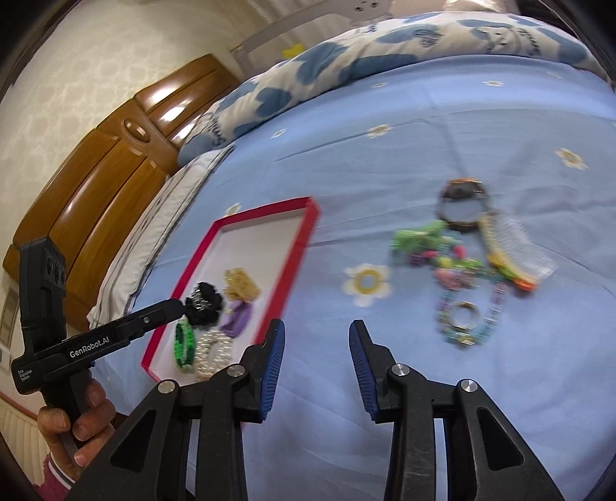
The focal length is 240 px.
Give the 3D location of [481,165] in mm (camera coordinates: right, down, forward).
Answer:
(204, -119, 215)

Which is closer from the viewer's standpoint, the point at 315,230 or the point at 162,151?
the point at 315,230

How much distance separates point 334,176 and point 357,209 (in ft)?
0.305

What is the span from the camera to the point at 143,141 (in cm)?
80.4

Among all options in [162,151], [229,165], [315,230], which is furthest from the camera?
[162,151]

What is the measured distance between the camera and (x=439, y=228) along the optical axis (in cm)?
17.9

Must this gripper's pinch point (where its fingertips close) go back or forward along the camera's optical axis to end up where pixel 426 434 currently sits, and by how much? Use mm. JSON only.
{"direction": "back", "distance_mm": 83}

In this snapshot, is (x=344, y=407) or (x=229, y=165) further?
(x=229, y=165)

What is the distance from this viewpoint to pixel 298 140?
496 mm

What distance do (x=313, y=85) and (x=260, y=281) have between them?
2.386ft

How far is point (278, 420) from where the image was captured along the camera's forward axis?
6.58 inches

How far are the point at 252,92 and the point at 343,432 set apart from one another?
1.018m

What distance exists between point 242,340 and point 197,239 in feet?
1.013

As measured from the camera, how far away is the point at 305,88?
651 millimetres

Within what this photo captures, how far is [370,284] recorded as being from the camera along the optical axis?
0.211 metres

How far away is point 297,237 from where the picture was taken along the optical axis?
0.263 meters

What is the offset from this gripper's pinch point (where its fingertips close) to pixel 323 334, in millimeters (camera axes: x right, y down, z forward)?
(8, 25, 74)

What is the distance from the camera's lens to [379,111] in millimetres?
406

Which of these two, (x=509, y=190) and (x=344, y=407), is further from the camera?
(x=509, y=190)

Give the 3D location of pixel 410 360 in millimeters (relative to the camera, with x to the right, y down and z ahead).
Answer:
(71, 71, 153)

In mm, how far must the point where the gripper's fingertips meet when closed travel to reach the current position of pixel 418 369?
86

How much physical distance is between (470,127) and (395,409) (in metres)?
0.384

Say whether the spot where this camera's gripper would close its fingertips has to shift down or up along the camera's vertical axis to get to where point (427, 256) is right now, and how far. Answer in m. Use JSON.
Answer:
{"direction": "up", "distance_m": 0.043}

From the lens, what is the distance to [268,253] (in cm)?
31.2

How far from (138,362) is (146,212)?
67.2cm

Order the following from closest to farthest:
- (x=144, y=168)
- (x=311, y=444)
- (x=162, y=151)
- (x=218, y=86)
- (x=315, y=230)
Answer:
1. (x=311, y=444)
2. (x=315, y=230)
3. (x=144, y=168)
4. (x=162, y=151)
5. (x=218, y=86)

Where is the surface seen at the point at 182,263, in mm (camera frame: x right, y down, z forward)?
(-271, -2, 438)
